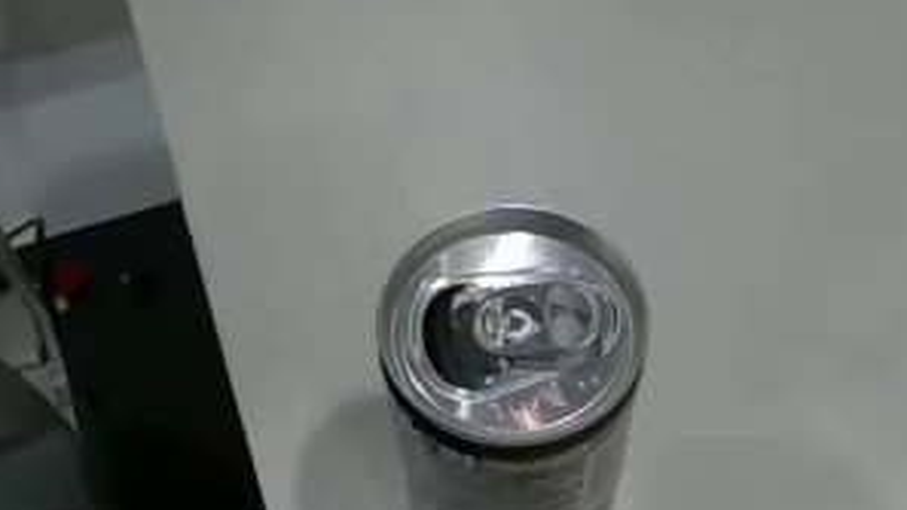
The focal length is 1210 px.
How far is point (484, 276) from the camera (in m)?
0.234
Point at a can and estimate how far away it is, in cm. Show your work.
Location: (511, 377)
Opposite edges: (392, 403), (633, 403)
Apparent size = 633 - 392 = 241 px
Actual size ~ 4.5 cm
Depth = focal length * actual size / apparent size = 1210 * 4.5 / 241 = 22.6 cm
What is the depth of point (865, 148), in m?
0.381
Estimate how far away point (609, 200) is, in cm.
36.8
